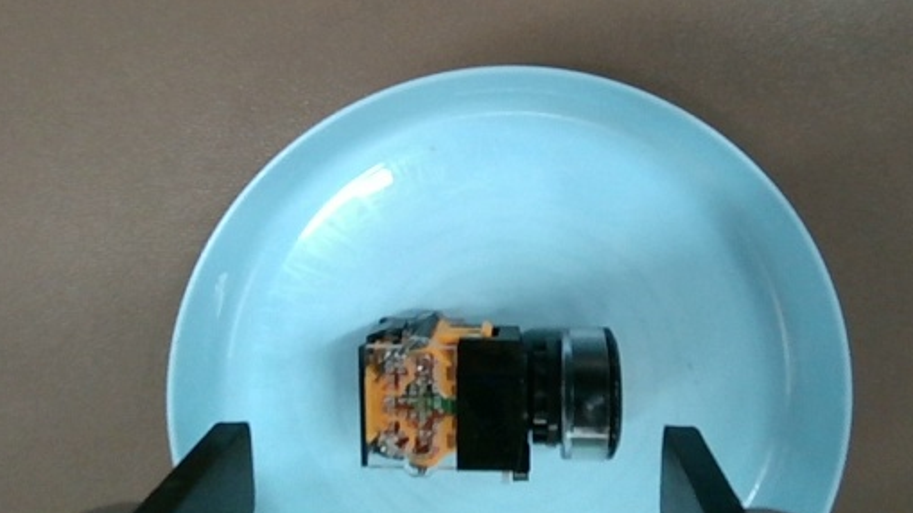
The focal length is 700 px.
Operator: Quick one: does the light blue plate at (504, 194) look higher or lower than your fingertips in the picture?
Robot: higher
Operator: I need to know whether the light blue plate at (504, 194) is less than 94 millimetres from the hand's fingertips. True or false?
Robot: true
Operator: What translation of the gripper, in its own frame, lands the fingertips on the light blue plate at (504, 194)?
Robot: right 11 millimetres, up 61 millimetres, forward 36 millimetres
